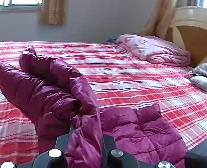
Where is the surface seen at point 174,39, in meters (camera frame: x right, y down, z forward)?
(0.706, -0.432, 1.383)

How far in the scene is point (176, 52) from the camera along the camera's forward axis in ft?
3.803

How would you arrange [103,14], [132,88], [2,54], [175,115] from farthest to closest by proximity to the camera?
[103,14], [2,54], [132,88], [175,115]

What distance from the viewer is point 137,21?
218.8cm

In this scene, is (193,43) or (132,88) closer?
(132,88)

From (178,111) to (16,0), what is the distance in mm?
2290

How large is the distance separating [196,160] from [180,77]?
0.865 meters

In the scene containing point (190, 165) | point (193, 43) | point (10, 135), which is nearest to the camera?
point (190, 165)

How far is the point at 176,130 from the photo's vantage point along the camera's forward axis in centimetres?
34.4

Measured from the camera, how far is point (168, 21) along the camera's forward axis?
140.1 cm

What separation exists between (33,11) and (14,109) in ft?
6.242

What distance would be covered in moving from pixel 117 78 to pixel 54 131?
1.978 feet

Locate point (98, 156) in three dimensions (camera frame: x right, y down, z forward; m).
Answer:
(-0.002, 0.042, 0.085)

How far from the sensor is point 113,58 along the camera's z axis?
1043mm

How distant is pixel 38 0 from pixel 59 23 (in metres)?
0.496

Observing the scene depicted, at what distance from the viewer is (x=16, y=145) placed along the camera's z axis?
0.277 metres

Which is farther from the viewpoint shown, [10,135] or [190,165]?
[10,135]

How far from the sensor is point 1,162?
0.225 metres

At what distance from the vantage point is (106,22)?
87.29 inches

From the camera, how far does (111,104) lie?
501mm

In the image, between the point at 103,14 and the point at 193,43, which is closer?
the point at 193,43

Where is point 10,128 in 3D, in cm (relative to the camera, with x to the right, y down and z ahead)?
(-22.2, 11.0, 31.6)

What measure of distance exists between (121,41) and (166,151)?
1227 millimetres
